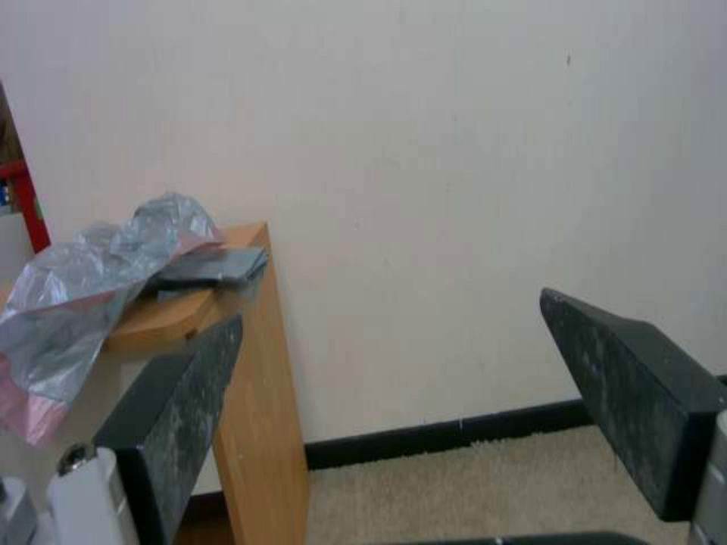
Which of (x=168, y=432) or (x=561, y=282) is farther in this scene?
(x=561, y=282)

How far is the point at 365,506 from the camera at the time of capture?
0.750 metres

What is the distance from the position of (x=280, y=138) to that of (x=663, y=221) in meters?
0.737

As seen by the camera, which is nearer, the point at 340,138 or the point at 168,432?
the point at 168,432

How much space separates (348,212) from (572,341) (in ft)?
1.979

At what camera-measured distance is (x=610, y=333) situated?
0.304ft

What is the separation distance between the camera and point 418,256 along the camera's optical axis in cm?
72.3

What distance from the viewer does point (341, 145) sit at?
66.6cm

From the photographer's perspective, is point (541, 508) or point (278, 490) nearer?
point (278, 490)

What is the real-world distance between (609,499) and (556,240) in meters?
0.376

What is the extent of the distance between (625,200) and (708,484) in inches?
30.48

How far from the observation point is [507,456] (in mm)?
801

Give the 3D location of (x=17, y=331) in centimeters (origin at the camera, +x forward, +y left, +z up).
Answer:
(29.9, 28.6, -3.6)

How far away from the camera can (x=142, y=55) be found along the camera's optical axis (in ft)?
2.037

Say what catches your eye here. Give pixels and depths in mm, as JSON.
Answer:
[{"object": "garbage bag", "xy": [99, 281], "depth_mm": 362}]

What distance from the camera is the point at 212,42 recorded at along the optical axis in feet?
2.030

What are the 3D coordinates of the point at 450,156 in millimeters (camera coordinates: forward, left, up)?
(676, -154, 159)

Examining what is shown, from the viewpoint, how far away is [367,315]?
75.1 cm
